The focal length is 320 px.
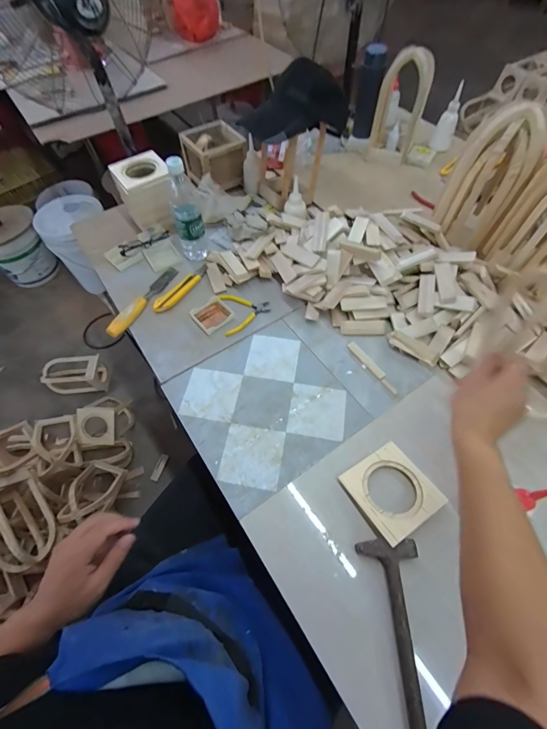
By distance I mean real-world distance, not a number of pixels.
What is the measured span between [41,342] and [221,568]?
142.0 centimetres

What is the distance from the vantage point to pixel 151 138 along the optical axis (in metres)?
1.46

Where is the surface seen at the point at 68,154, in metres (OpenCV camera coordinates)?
(-1.350, -1.386, 2.131)

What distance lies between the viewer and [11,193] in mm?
1728

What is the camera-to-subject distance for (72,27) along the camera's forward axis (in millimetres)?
848

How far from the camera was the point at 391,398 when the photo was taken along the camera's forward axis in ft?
2.07

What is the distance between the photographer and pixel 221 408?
2.045 ft

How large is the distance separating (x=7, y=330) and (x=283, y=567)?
1.77m

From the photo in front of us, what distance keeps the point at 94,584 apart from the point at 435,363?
0.67 metres

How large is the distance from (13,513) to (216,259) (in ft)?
3.39

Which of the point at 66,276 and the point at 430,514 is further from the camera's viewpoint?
the point at 66,276

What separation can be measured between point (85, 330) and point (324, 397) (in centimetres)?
139.6

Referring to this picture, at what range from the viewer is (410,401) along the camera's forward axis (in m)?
0.62

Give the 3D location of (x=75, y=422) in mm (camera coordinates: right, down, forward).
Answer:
(-678, 197, 1107)

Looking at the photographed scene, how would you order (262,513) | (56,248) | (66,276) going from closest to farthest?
(262,513), (56,248), (66,276)

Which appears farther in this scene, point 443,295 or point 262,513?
point 443,295

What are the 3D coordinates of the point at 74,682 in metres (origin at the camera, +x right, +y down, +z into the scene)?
(-0.150, 0.240, 0.245)

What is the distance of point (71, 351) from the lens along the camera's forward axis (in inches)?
59.66

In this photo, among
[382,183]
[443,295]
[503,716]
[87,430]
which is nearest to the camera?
[503,716]

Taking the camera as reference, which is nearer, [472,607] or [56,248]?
[472,607]

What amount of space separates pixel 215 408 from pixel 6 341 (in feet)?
4.85

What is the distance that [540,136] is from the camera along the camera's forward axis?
59.0 cm

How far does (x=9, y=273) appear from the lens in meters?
1.63
